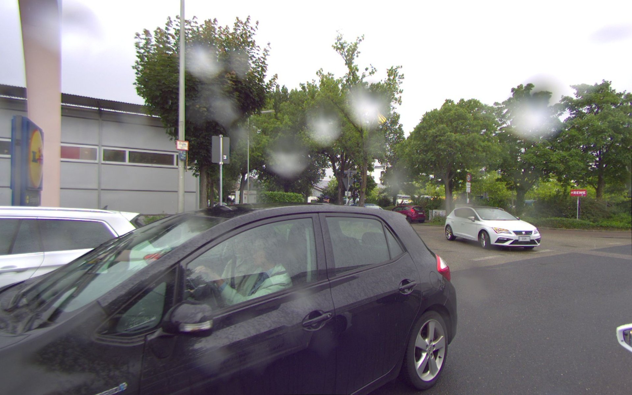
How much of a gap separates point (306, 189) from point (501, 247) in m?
45.2

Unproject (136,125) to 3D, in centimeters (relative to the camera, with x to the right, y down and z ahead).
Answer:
(-769, -303, 1372)

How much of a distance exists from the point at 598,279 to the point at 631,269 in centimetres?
205

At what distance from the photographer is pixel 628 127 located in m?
21.4

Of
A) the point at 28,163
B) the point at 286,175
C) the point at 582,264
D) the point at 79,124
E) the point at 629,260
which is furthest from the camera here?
the point at 286,175

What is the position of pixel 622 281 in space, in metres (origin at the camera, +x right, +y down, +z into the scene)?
(5.93, 1.54, 6.32)

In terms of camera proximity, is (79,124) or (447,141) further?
(447,141)

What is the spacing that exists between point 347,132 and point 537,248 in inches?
385

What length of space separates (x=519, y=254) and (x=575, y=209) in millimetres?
16784

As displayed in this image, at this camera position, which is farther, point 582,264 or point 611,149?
point 611,149

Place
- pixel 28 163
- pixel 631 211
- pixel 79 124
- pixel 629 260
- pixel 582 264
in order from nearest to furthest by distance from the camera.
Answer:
pixel 28 163 → pixel 582 264 → pixel 629 260 → pixel 79 124 → pixel 631 211

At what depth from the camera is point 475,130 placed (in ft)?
70.2

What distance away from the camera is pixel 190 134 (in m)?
8.93

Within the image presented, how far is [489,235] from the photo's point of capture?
36.5 feet

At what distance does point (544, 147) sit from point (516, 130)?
2.25 metres

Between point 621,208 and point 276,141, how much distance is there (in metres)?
28.9

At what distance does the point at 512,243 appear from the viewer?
11.0 metres

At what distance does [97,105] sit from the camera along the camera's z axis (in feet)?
42.1

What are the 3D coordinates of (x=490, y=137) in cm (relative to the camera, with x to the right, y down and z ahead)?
(1136, -395, 2144)

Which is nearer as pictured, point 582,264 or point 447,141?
point 582,264

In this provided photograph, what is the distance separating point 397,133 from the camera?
3495 centimetres

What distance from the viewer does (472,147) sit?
20.3 metres

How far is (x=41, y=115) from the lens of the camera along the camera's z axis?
8.52 m
